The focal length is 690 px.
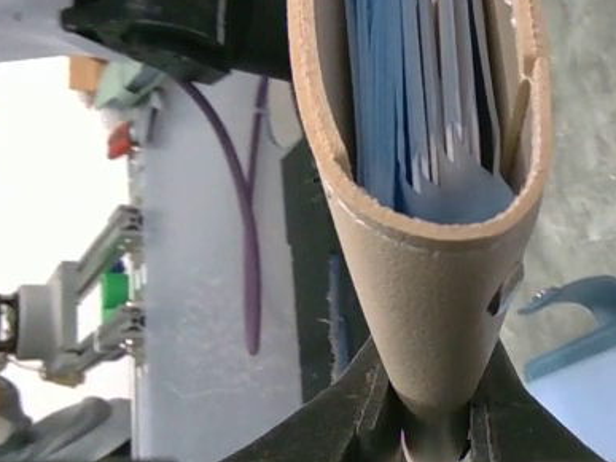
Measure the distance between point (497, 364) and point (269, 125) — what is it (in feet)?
1.486

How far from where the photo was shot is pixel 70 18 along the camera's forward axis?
0.380m

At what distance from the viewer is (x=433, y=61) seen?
8.2 centimetres

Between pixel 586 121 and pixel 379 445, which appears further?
pixel 586 121

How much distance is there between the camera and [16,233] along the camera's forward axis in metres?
2.312

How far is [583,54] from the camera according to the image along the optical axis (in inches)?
10.72

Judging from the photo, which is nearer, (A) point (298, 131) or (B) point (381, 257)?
(B) point (381, 257)

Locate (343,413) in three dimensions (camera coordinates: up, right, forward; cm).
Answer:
(-2.5, 0.5, 9.6)

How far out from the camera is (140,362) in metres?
0.833

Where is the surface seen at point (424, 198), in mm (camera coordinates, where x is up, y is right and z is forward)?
(4, 13, 75)

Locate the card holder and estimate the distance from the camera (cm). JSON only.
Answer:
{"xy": [424, 118], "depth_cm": 7.9}

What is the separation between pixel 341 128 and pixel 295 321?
41.6cm

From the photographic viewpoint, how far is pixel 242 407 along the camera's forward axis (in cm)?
56.1

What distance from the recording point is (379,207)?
67mm

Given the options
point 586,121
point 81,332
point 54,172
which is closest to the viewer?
point 586,121

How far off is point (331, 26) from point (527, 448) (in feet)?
0.178

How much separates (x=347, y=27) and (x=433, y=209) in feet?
0.083

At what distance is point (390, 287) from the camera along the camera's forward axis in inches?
3.03
